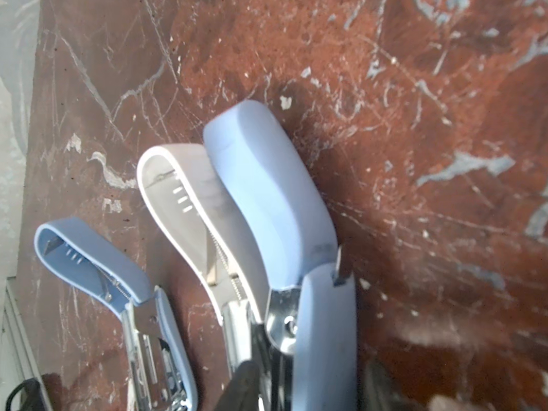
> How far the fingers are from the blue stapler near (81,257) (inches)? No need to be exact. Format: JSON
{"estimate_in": 6}
